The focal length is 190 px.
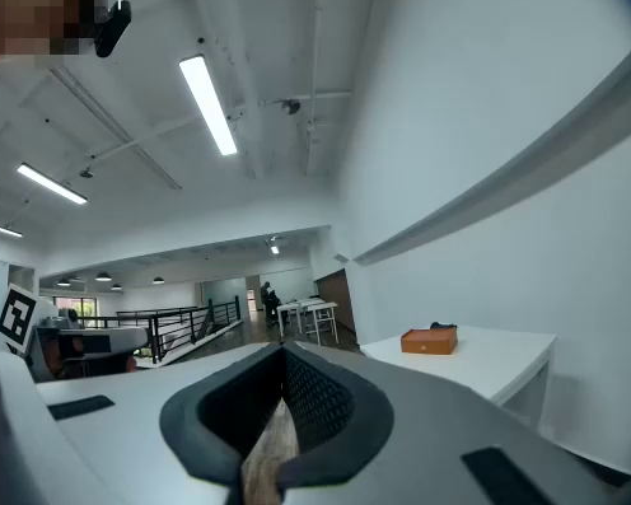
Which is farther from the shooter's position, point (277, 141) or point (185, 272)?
point (185, 272)

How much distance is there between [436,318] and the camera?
1583mm

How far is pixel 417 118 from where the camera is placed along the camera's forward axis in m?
1.094

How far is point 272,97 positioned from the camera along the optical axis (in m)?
1.745

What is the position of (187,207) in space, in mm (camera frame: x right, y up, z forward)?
(-2381, 846, 3075)

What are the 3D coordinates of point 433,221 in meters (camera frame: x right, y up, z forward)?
(0.963, 0.241, 1.478)

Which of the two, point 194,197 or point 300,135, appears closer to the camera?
point 300,135

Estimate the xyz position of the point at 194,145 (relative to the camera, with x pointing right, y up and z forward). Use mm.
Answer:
(-1743, 1596, 2257)

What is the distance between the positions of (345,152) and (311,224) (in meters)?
1.308

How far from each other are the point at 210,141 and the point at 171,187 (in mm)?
1450

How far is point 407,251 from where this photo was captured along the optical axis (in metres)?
1.916

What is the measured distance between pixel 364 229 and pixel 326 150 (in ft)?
4.727

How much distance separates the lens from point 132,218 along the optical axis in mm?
2869

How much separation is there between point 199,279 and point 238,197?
122.75 inches

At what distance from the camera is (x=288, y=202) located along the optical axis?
10.905 ft

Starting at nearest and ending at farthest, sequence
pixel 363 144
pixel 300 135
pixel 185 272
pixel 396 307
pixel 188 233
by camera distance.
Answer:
pixel 363 144 → pixel 396 307 → pixel 300 135 → pixel 188 233 → pixel 185 272

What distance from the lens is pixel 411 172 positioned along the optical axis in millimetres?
1355

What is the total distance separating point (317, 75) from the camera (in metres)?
1.533

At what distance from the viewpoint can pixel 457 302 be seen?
4.357ft

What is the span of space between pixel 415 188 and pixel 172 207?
388.7 centimetres

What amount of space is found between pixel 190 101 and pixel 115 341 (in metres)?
2.637

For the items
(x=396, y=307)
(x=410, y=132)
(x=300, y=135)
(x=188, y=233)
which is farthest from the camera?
(x=188, y=233)

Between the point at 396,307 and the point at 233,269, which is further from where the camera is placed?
the point at 233,269
